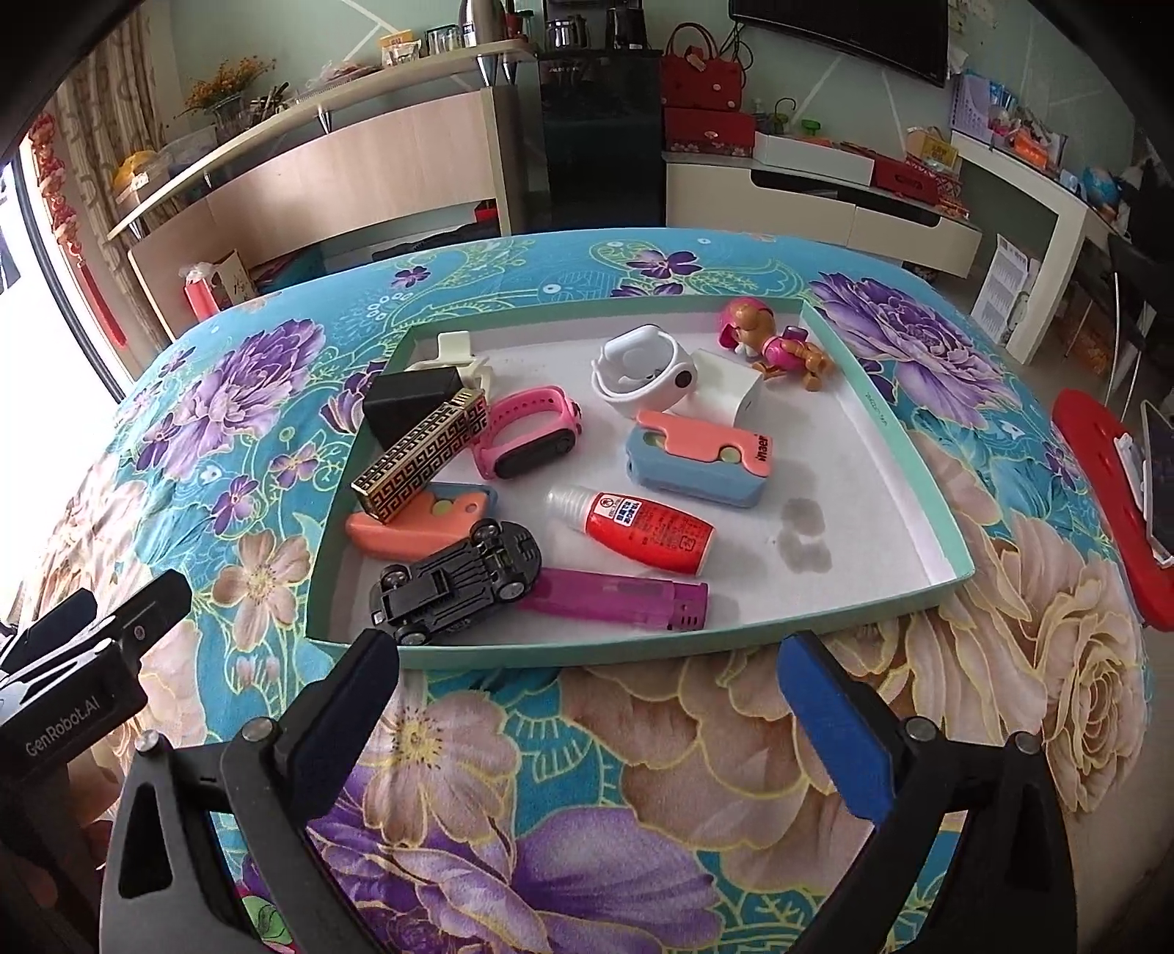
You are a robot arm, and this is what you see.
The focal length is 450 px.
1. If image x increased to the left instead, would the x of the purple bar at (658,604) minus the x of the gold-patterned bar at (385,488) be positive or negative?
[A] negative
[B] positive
[A] negative
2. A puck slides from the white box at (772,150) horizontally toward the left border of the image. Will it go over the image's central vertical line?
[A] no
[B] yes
[B] yes
